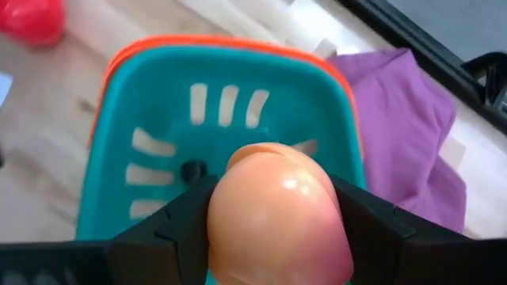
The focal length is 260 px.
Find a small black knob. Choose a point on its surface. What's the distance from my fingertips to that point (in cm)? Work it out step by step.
Where the fingertips would meet: at (276, 186), depth ~ 10.9 cm
Small black knob: at (194, 170), depth ~ 23.2 cm
Forward = object depth - fingertip depth = 23.2 - 10.9 = 12.3 cm
Right of the fingertips ~ -6.2 cm
Down from the fingertips ~ 0.6 cm
Straight-line distance = sqrt(forward**2 + right**2 + down**2) = sqrt(12.3**2 + (-6.2)**2 + 0.6**2) = 13.8 cm
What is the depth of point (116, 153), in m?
0.168
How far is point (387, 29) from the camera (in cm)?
31.3
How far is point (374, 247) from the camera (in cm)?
7.2
